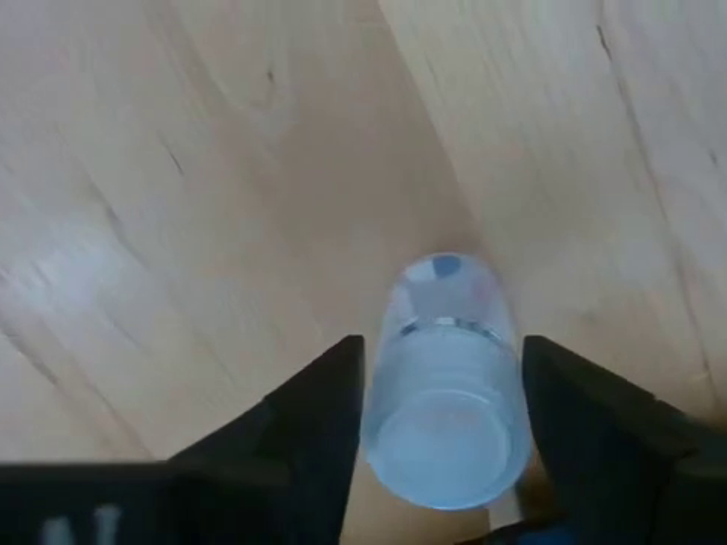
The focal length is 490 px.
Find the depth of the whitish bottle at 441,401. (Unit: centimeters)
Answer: 8 cm.
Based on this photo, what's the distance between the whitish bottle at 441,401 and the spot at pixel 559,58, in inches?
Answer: 4 in.
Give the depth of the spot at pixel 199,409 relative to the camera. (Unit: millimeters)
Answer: 182 mm.
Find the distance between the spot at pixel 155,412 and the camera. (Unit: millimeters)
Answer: 187 mm.
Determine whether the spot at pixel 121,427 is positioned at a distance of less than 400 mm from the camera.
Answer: Yes.
